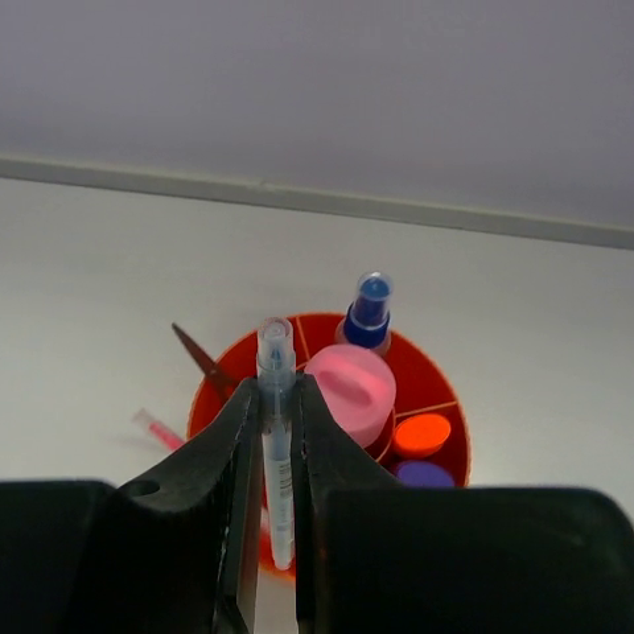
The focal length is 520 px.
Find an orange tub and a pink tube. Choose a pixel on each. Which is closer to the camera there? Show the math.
Orange tub: at (464, 443), depth ≈ 26.9 cm
Pink tube: at (352, 390), depth ≈ 21.8 cm
Compare the depths: 21.8 < 26.9
Answer: pink tube
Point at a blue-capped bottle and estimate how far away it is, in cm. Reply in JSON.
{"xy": [370, 307], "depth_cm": 24.8}
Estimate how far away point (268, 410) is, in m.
0.117
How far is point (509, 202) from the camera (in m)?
0.507
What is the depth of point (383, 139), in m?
0.468
